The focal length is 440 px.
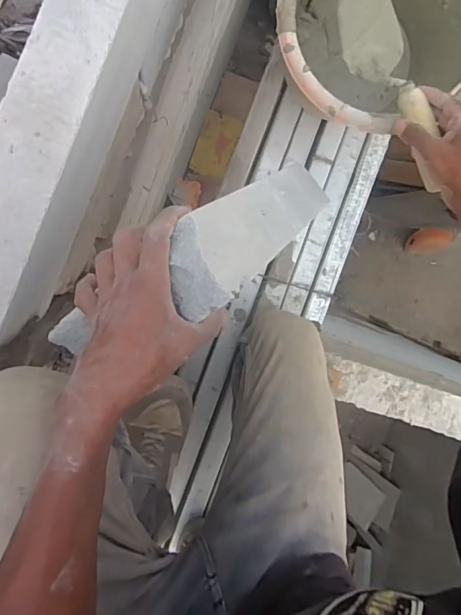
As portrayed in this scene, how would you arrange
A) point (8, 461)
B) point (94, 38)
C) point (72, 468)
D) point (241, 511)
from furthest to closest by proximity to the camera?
point (241, 511) > point (94, 38) > point (8, 461) > point (72, 468)

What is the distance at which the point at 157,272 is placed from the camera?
331mm

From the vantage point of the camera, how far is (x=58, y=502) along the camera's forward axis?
0.292 meters

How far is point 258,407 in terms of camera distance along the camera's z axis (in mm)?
604

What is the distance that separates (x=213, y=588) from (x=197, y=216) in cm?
36.1

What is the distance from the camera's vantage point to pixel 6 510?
325 millimetres

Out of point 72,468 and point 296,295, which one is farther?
point 296,295

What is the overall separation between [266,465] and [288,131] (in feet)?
1.665

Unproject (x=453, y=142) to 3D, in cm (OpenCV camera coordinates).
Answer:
(24.4, -18.3, 45.6)

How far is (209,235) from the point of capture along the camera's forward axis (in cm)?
34.2

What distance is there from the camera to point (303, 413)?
0.604 m

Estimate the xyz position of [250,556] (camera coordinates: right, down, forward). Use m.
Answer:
(0.019, 0.243, 0.501)

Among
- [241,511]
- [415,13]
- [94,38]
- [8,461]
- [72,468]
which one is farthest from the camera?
[415,13]

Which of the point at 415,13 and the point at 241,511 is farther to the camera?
the point at 415,13

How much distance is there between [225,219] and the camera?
370 millimetres

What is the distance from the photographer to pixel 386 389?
3.096ft

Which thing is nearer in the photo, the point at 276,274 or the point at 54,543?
the point at 54,543

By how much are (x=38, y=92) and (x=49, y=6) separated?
0.085 meters

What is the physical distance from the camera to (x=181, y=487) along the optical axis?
798 millimetres

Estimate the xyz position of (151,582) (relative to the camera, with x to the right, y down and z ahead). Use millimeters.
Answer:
(-74, 246, 461)

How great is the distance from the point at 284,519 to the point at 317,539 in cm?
4.9

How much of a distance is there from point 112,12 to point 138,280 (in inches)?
10.45

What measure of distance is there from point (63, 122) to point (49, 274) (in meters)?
0.206
